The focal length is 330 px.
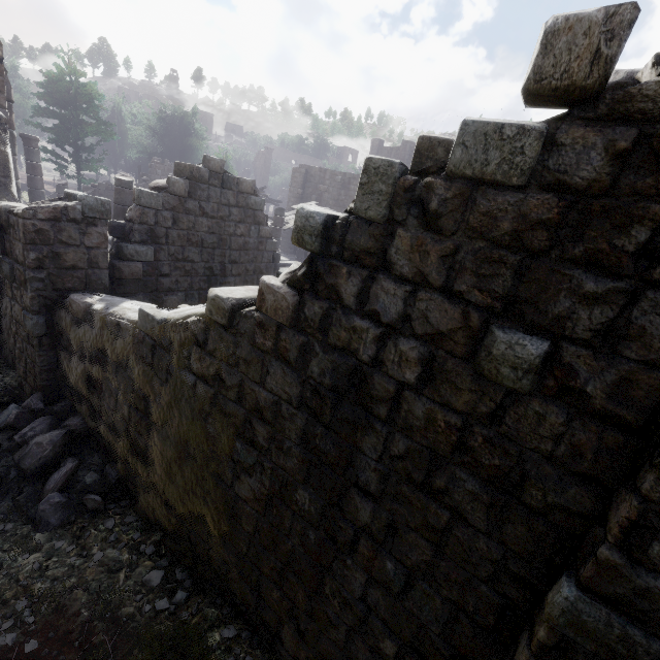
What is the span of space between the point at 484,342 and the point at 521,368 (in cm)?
28

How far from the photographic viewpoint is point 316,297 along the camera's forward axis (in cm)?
314

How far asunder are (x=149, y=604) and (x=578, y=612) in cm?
527

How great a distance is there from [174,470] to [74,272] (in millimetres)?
4503

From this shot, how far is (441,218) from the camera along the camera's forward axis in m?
2.38

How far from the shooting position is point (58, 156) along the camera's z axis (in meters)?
28.2

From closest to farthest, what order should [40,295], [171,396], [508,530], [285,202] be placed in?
[508,530] < [171,396] < [40,295] < [285,202]

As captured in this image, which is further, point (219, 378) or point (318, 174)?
point (318, 174)

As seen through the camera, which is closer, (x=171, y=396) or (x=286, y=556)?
(x=286, y=556)

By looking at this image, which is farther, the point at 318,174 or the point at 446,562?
the point at 318,174

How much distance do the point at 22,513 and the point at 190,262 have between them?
6162 mm

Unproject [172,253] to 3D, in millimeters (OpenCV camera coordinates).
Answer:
(-4051, -1979, 8500)

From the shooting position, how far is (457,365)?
8.18 feet

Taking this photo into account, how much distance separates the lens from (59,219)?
6000 millimetres

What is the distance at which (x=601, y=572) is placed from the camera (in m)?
1.94

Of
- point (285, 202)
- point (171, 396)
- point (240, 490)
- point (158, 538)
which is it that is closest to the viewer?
point (240, 490)

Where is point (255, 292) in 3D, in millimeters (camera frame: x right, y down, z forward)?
(-968, -487, 4273)

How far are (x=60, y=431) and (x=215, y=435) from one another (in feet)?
12.8

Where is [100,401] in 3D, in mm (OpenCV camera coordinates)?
(-4253, 1329, 6117)

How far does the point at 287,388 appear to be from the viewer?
3.57 m

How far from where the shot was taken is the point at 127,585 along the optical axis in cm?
480

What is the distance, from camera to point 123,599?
15.2 ft

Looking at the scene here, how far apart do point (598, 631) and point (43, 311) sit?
8570 mm
